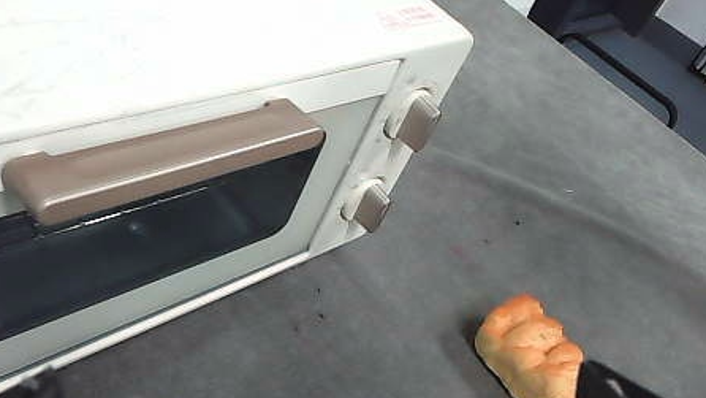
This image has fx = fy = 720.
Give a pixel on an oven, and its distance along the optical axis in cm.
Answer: column 105, row 102, 26.9 centimetres
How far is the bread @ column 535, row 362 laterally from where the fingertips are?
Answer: Right: 14.5 centimetres
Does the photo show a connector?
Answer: No
